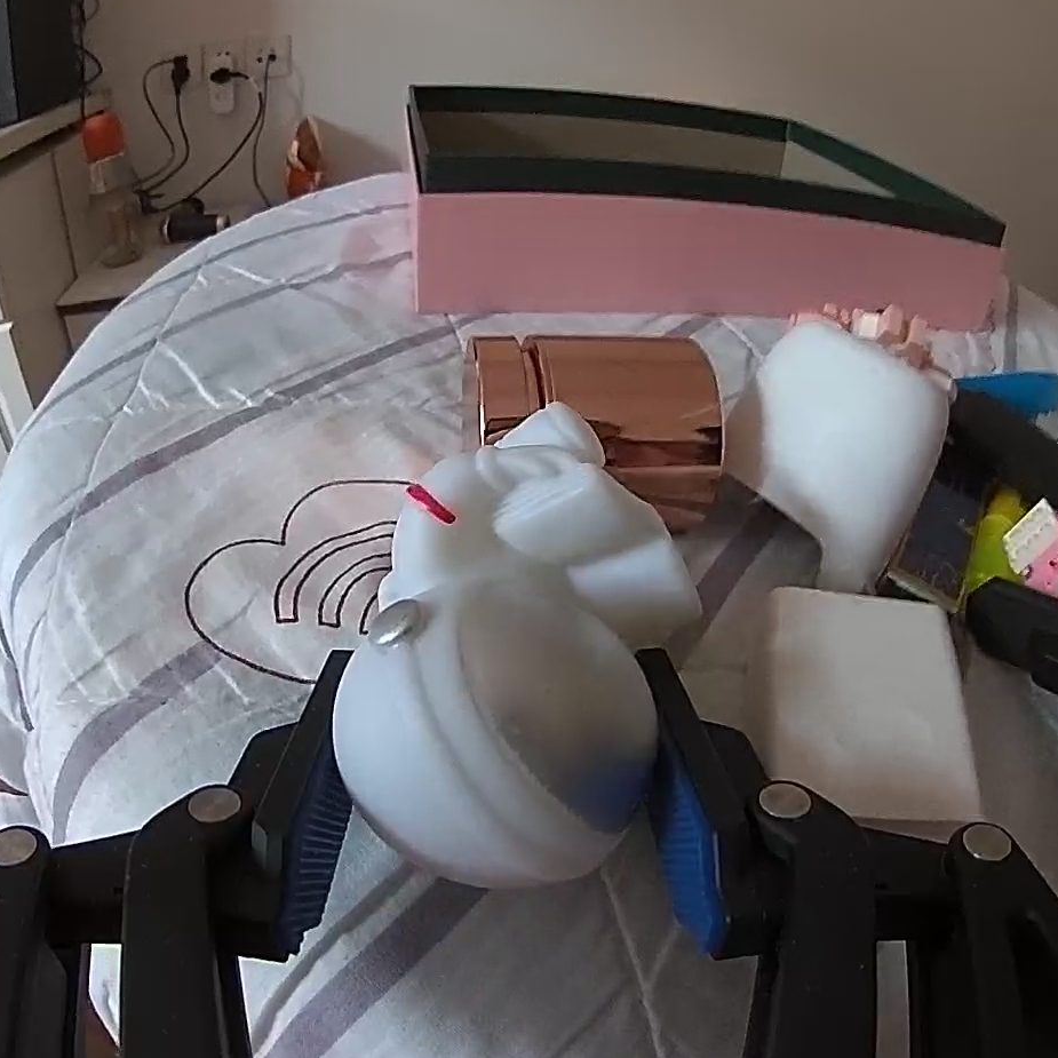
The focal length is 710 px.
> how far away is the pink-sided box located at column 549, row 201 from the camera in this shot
About 23.4 centimetres from the camera.
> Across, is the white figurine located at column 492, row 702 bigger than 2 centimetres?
yes
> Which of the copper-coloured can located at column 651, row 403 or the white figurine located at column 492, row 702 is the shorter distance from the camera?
The white figurine is closer to the camera.
